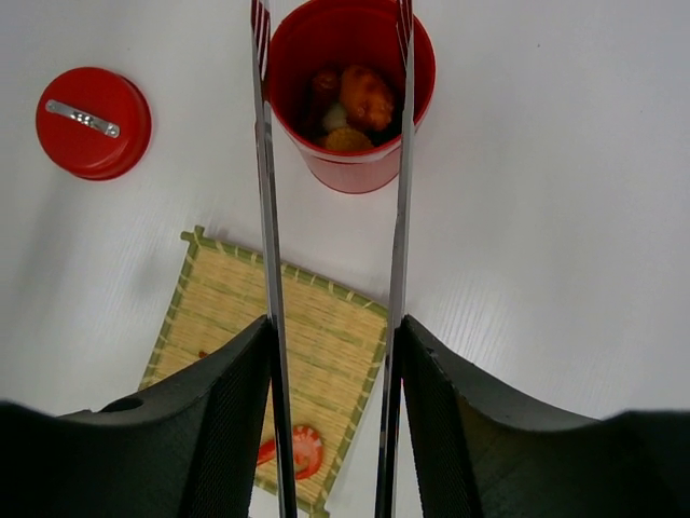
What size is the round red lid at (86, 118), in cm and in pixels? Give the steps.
Real span ≈ 10.9 cm
Endpoints: (43, 93), (143, 153)
Span in the image = √((143 − 43)² + (153 − 93)²) = 117 px
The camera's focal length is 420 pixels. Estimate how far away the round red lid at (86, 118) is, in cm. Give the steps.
Depth = focal length × real span ÷ span in the image = 420 × 10.9 ÷ 117 = 39.1 cm
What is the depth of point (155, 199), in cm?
42.0
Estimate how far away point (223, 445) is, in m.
0.082
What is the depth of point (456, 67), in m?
0.404
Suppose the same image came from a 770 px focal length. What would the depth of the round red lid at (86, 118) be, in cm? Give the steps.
Depth = focal length × real span ÷ span in the image = 770 × 10.9 ÷ 117 = 71.7 cm
